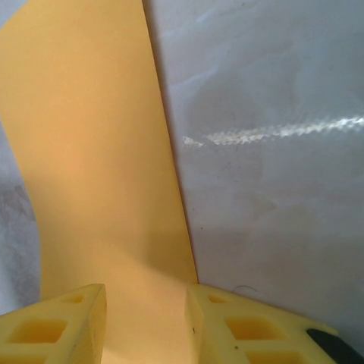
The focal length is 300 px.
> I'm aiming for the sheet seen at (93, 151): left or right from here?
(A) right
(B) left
B
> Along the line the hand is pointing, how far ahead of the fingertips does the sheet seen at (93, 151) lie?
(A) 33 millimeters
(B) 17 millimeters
A
